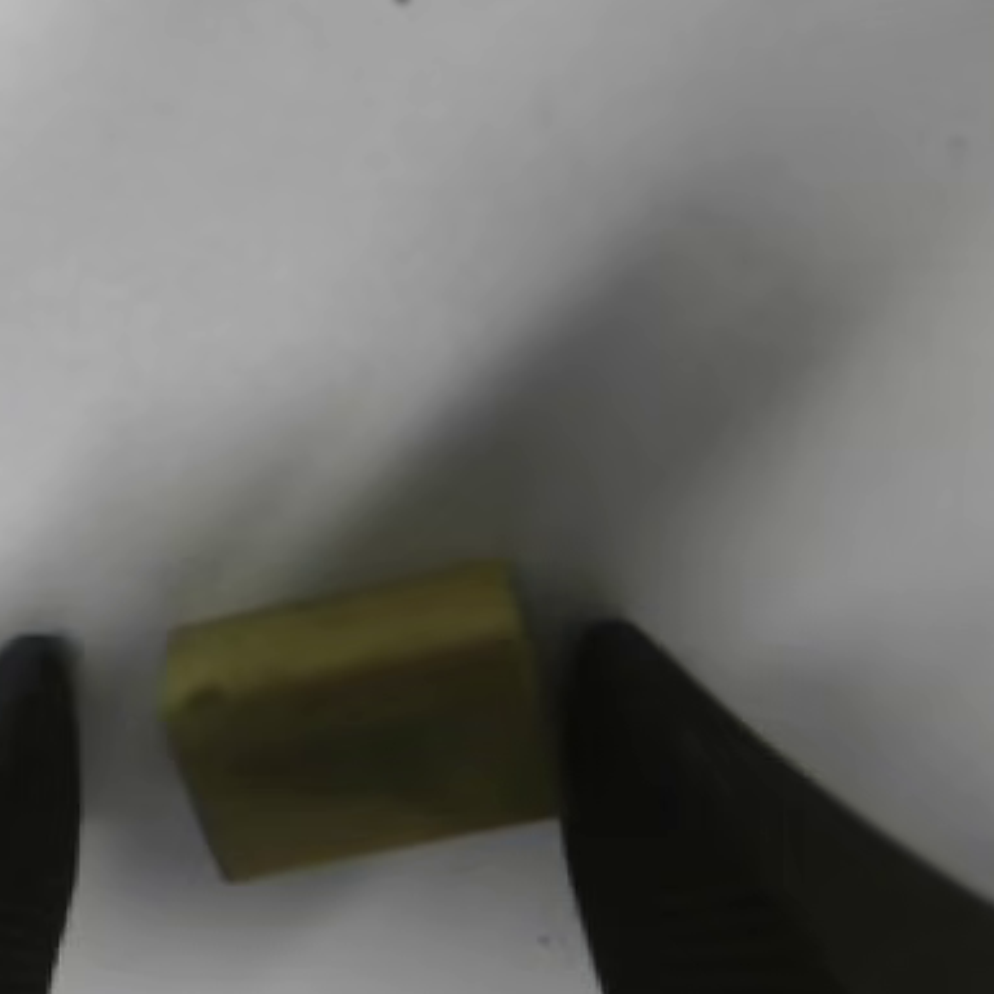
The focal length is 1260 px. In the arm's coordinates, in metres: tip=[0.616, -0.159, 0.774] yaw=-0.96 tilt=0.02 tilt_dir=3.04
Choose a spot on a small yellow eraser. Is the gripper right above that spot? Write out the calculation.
Small yellow eraser: pixel (358, 717)
Going straight down, the gripper lands at: (323, 733)
Offset right in the image ≈ 0.003 m
Offset up in the image ≈ 0.009 m
Image right, in the arm's axes = (cos(yaw), sin(yaw)) = (cos(-0.96), sin(-0.96)) = (0.574, -0.819)
Image up, in the arm's axes = (-sin(yaw), cos(yaw)) = (0.819, 0.574)
Move = offset right × image right + offset up × image up = 0.003 × (0.574, -0.819) + 0.009 × (0.819, 0.574) = (0.009, 0.003) m
Target = tip + move = (0.616, -0.159) + (0.009, 0.003) = (0.625, -0.156) m
Distance to move = √(0.009² + 0.003²) = 0.009 m
Lined up (within 0.02 m)? 0.009 < 0.02, so yes
